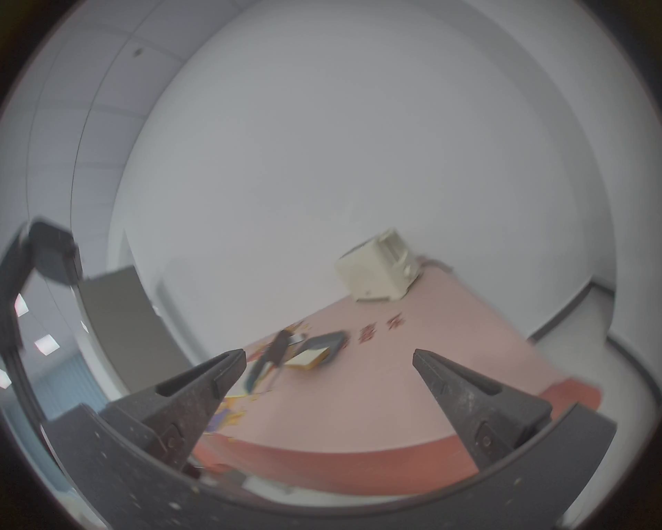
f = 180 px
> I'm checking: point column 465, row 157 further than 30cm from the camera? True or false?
True
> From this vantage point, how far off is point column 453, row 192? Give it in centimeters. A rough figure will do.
40cm from the camera.
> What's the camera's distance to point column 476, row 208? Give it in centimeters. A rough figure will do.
38cm.
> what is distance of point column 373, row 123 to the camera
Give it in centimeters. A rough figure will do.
I'd estimate 45cm.
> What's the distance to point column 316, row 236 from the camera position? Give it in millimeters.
The depth is 556mm.
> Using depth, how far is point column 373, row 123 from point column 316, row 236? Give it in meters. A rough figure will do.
~0.40m
